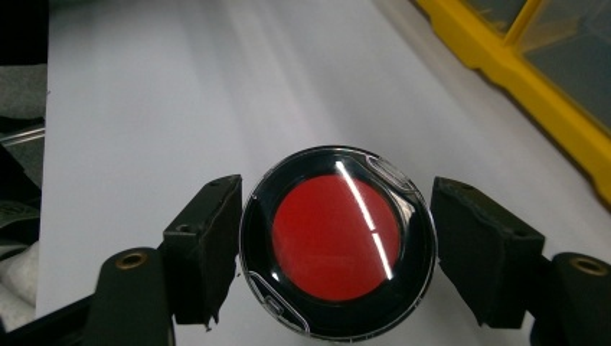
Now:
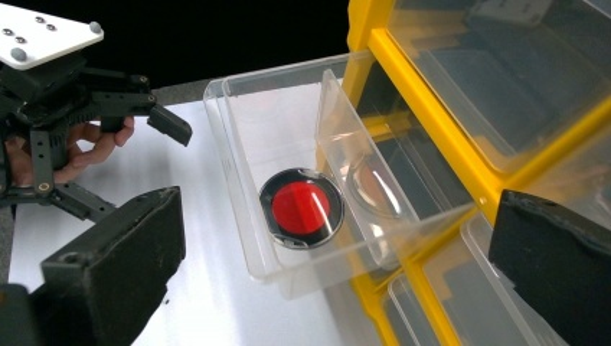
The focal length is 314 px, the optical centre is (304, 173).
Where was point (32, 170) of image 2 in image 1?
out of view
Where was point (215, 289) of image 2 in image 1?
[287, 75]
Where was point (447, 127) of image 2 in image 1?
out of view
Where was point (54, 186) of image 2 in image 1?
out of view
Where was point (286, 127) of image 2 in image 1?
out of view
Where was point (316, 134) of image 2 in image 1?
out of view
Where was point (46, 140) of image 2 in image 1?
out of view
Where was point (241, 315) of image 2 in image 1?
[325, 96]
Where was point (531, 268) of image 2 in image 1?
on the gripper
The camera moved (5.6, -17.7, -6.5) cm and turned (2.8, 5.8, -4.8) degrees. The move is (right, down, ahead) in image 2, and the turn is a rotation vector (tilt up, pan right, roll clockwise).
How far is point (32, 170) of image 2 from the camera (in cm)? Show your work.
In image 1: out of view, so can't triangulate
Depth ≈ 21.3 cm
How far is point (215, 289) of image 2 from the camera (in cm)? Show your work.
In image 1: (287, 75)
Lens distortion: small
Without the rotation = (287, 75) rotated by (-2.8, -5.8, 4.8) degrees = (263, 88)
Disparity in y = 88 - 289 = -201 px
Pixels from centre = 88 - 173 = -85 px
Depth = (focal length × move down - pixels from centre × move ahead) / disparity = (314 × (-17.7) - (-85) × (-6.5)) / (-201) = (-5557.8 - 552.5) / (-201) = -6110.3 / (-201) = 30.4 cm
